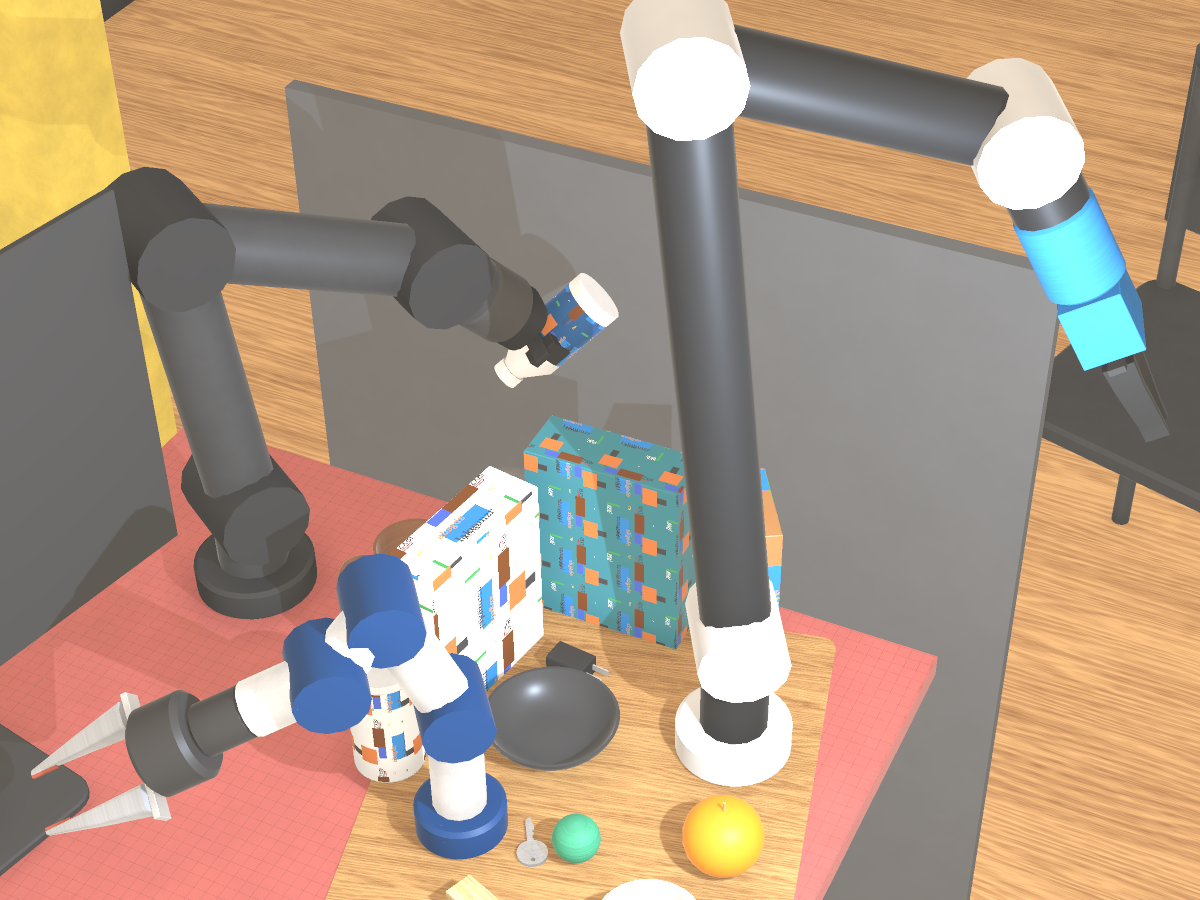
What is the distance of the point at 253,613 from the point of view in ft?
6.769

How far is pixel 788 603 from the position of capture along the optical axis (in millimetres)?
2459

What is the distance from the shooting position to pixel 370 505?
7.237ft

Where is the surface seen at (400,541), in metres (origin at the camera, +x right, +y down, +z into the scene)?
(-0.198, 0.091, 2.074)

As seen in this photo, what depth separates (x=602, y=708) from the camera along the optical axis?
6.393 ft

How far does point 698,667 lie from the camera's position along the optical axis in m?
1.805

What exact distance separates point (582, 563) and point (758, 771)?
0.275 metres

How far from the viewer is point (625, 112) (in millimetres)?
4396

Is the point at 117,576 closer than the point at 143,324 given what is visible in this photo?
Yes

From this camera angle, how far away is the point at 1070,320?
1.646 metres

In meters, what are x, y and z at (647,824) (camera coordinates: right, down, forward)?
(0.042, 0.333, 1.861)

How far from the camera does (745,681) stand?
181.9 centimetres

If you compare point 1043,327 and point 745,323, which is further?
point 1043,327

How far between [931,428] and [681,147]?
0.800m

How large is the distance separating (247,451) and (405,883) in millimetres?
438

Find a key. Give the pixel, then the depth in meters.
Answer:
(531, 848), 1.837 meters

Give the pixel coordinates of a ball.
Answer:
(576, 838)

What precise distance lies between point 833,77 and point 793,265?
67.7cm
